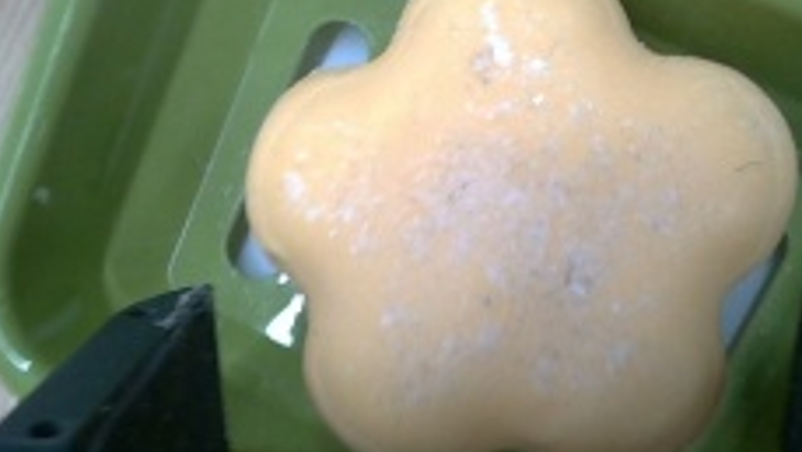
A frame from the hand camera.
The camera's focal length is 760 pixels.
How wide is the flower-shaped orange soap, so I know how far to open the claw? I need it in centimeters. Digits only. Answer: 5.7
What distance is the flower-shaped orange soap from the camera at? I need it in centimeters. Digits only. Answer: 7.9
